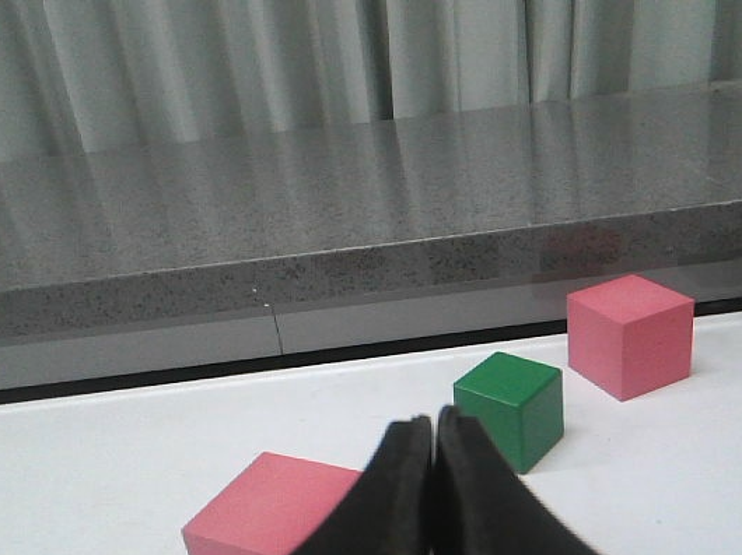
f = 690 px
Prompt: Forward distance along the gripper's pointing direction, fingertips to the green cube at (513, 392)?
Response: 26.1cm from the fingertips.

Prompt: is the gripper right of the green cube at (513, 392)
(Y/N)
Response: N

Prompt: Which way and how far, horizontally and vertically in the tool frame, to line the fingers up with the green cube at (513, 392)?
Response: Move 5.1cm right and 11.5cm down.

